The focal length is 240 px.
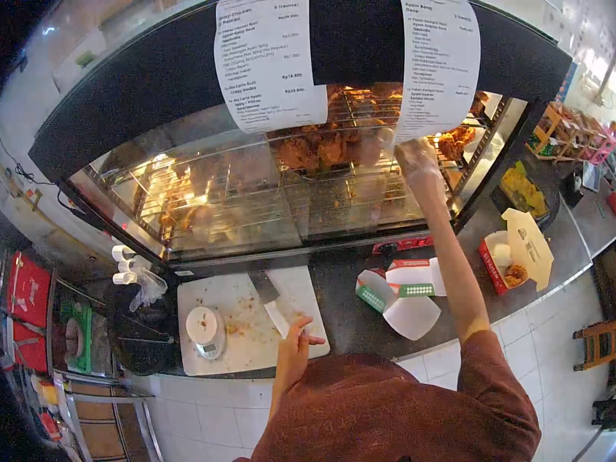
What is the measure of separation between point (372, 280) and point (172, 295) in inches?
23.15

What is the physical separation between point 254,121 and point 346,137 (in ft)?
0.902

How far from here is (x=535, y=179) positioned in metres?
0.615

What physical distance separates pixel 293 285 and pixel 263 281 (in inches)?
3.51

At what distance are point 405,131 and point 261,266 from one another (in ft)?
1.822

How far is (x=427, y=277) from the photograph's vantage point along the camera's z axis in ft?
1.800

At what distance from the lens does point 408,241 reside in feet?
1.902

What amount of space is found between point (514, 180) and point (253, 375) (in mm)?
1125

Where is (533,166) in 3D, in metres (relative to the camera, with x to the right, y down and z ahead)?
(0.927, -0.279, 0.624)

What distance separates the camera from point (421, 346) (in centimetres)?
50.3

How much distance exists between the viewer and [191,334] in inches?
21.89

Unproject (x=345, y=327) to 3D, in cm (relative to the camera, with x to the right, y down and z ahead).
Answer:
(9.2, 25.3, 57.9)

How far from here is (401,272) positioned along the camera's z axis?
567 millimetres

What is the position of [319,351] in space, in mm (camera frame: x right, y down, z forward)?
(21, 297, 531)

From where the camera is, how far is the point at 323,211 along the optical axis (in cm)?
61.3

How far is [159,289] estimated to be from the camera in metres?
0.595

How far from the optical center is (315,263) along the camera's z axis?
67.1cm
